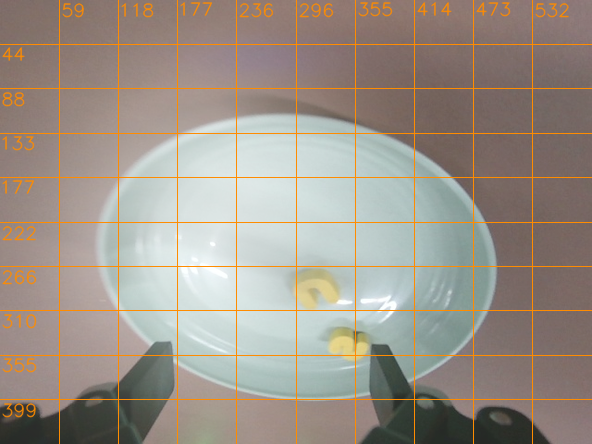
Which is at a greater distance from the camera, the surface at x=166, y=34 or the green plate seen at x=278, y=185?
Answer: Farther: the green plate seen at x=278, y=185
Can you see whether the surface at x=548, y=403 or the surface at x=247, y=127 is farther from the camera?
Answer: The surface at x=548, y=403, by depth.
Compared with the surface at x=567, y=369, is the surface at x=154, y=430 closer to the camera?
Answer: No
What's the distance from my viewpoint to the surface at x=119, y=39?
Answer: Close to 14.2 centimeters.
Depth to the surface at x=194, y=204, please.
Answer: Close to 17.9 centimeters.
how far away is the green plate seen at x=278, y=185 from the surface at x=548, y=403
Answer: That's roughly 27.0 centimeters.
